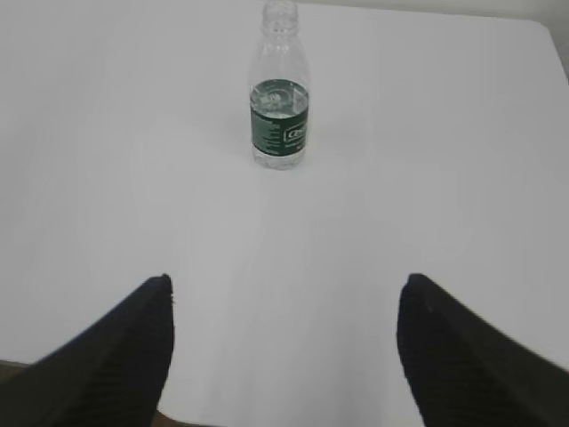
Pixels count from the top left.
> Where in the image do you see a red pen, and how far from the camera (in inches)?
I can't find the red pen in this picture.
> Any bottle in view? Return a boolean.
true
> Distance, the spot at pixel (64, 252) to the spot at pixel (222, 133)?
My estimate is 8.0 inches.
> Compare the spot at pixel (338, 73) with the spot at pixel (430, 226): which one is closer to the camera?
The spot at pixel (430, 226), I think.
